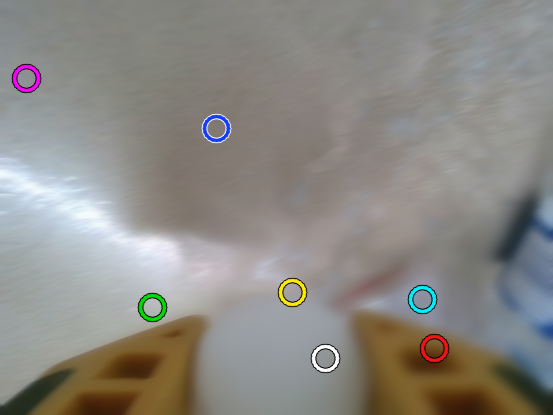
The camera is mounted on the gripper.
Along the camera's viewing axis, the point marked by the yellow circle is fourteen centimetres out.
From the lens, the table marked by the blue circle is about nine centimetres away.
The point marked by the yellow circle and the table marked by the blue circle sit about seven centimetres from each other.
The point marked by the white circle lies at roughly seven centimetres from the camera.
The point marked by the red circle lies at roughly seven centimetres from the camera.
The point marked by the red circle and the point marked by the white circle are two centimetres apart.
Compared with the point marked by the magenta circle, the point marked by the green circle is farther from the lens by four centimetres.
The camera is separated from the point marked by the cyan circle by sixteen centimetres.
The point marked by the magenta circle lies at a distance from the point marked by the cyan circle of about seventeen centimetres.
